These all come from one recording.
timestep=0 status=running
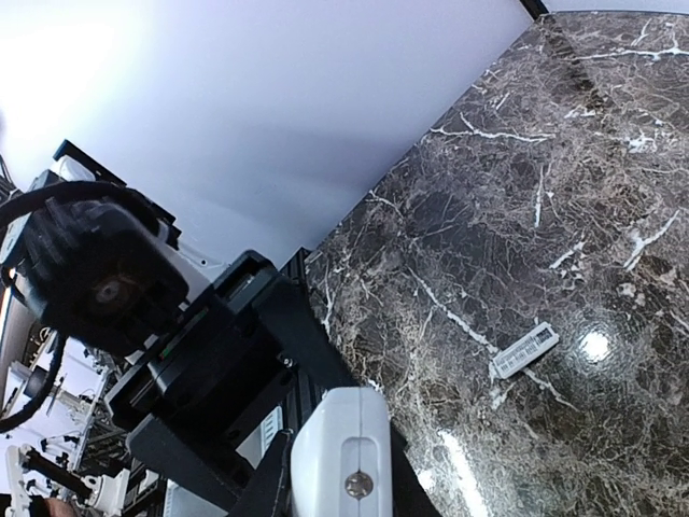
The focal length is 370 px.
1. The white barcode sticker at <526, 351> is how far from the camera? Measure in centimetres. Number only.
26
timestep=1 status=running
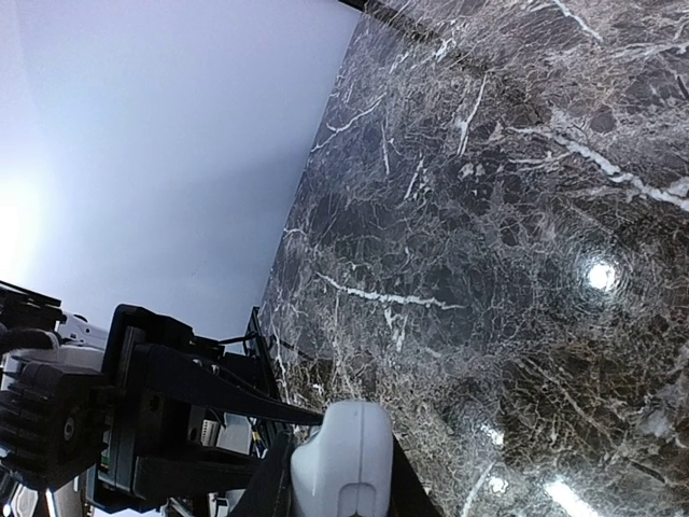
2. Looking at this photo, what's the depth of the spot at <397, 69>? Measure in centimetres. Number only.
41
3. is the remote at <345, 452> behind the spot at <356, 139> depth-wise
no
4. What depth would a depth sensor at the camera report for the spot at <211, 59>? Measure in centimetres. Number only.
63
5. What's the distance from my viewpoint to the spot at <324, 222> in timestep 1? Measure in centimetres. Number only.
51
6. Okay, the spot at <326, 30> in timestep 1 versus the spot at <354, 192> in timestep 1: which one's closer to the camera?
spot at <354, 192> in timestep 1
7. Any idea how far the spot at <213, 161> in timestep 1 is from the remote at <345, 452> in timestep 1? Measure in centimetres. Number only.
70
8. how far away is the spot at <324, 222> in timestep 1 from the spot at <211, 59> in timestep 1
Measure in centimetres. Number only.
43
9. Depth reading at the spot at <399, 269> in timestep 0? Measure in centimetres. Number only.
47
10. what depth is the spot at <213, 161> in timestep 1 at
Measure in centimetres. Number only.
68
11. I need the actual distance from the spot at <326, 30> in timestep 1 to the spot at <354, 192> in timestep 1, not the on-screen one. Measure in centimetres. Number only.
48
